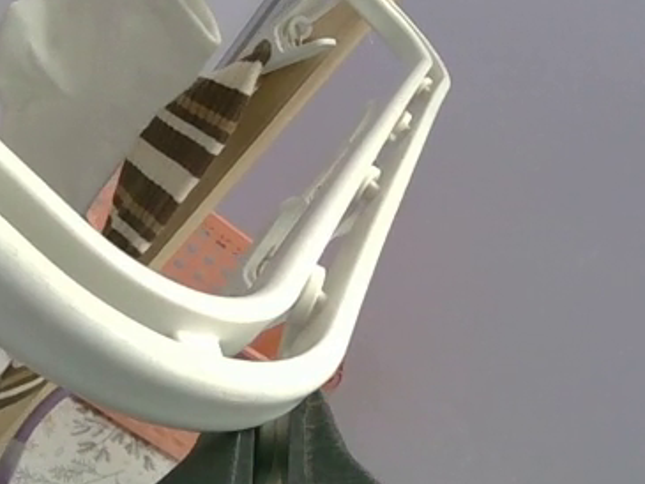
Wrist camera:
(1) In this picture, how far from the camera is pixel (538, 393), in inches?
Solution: Roughly 30.0 inches from the viewpoint.
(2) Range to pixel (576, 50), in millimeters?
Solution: Depth: 767 millimeters.
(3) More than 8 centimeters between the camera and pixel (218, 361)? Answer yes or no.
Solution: Yes
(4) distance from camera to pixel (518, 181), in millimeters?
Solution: Looks like 787 millimeters.
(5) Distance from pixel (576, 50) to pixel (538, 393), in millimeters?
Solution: It's about 339 millimeters.
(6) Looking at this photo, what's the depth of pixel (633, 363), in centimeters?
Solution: Close to 72.2 centimeters.
